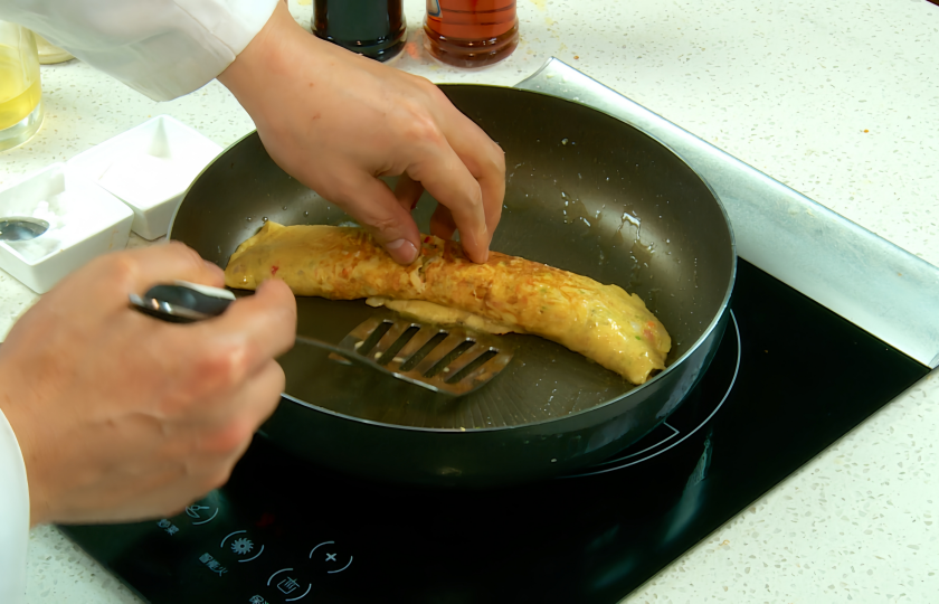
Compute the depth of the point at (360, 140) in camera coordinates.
~48.0 centimetres
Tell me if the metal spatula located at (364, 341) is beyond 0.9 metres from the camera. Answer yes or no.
No
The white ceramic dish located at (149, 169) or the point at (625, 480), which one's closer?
The point at (625, 480)
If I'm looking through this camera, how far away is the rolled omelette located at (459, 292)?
~55.2 centimetres
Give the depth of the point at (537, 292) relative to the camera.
~54.1 centimetres
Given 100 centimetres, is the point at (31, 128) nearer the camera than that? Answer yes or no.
Yes
